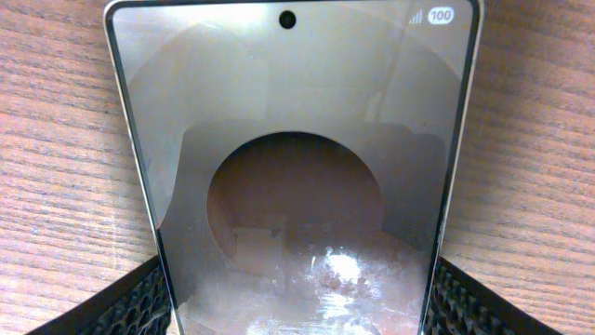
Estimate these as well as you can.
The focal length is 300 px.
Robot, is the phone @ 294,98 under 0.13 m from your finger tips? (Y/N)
Y

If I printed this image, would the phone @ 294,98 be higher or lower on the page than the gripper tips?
higher

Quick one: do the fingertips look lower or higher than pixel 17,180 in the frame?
lower

